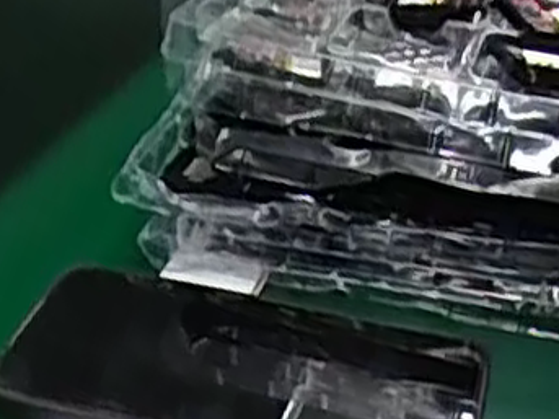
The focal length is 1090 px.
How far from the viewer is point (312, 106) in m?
0.419

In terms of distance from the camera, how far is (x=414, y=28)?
44.9 centimetres

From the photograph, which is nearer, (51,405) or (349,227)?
(51,405)

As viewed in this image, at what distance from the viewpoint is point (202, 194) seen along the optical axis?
429 millimetres

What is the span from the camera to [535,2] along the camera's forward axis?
45.1 cm

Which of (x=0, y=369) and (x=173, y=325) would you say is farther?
(x=173, y=325)

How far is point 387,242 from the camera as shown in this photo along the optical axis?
0.415 metres

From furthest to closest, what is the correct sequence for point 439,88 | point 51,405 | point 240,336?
point 240,336, point 439,88, point 51,405

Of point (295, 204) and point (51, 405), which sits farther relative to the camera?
point (295, 204)

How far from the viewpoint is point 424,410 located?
454 mm

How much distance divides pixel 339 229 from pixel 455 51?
8.4 centimetres

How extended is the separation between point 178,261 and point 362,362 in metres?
0.085

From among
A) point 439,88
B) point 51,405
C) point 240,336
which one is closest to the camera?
point 51,405

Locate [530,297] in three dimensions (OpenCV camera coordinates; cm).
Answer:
(9.4, 3.3, 40.5)

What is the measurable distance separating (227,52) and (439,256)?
116mm

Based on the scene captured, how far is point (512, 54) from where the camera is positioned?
0.404 meters

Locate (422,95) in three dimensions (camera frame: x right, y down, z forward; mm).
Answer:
(53, -42, 398)

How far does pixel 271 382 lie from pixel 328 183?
111 mm

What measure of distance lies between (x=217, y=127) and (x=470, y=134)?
98 mm

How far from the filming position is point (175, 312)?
44.9 centimetres

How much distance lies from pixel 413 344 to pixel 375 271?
3.4 cm

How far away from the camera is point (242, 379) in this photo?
48.4 cm

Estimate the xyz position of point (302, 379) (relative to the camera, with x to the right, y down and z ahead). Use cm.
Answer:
(1.0, 7.2, 46.7)
